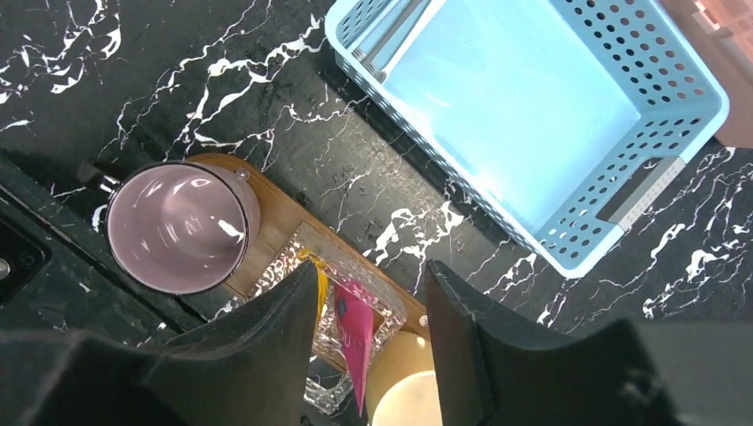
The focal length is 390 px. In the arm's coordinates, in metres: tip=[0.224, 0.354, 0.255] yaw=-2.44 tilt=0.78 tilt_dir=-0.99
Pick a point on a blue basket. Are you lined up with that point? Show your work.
Blue basket: pixel (544, 92)
Going straight down, the gripper lands at: (344, 214)
Offset right in the picture ≈ 0.202 m
Offset up in the picture ≈ 0.120 m
Picture right, in the arm's axes = (cos(yaw), sin(yaw)) = (cos(-2.44), sin(-2.44)) = (-0.764, -0.645)
Picture up, in the arm's axes = (-sin(yaw), cos(yaw)) = (0.645, -0.764)
Move = offset right × picture right + offset up × picture up = 0.202 × (-0.764, -0.645) + 0.120 × (0.645, -0.764) = (-0.077, -0.222) m
Target = tip + move = (0.224, 0.354) + (-0.077, -0.222) = (0.147, 0.132) m
Distance to move = √((-0.077)² + (-0.222)²) = 0.235 m
Lined up (within 0.02 m)? 0.235 ≥ 0.02, so no
